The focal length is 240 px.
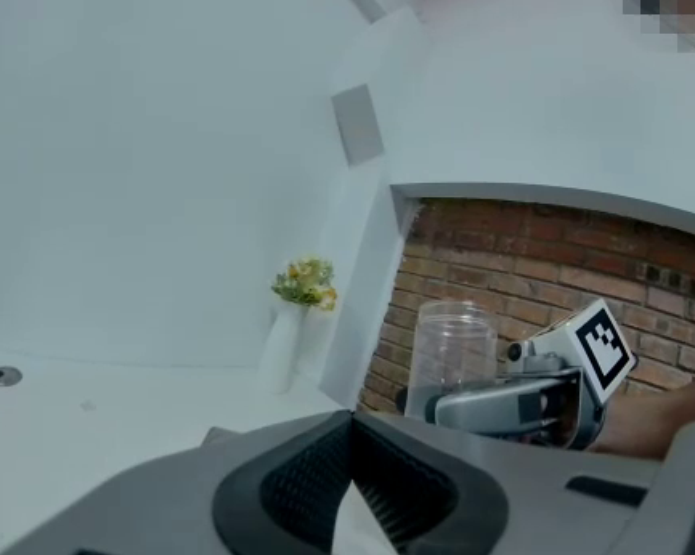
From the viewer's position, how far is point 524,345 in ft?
0.616

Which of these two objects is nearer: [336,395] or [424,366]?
[424,366]

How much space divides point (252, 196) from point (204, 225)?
5.57 inches

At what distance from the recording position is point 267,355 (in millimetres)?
562

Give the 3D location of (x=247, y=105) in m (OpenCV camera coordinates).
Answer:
(-0.246, -0.435, 0.521)

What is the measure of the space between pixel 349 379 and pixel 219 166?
0.714 metres

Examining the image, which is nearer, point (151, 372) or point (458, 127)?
point (151, 372)

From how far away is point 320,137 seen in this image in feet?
2.269

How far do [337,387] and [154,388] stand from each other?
20.08 inches

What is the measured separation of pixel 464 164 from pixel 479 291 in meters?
0.349

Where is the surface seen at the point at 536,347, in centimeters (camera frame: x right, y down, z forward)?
(17.1, 6.0, 17.8)

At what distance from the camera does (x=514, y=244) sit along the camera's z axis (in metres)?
0.598

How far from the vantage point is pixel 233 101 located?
49.3 centimetres

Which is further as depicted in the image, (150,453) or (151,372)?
(151,372)

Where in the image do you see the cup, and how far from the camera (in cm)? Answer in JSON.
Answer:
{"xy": [451, 347], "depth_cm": 15.2}

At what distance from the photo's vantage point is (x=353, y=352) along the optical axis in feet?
2.448

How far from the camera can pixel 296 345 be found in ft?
1.886

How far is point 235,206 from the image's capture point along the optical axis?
21.84 inches
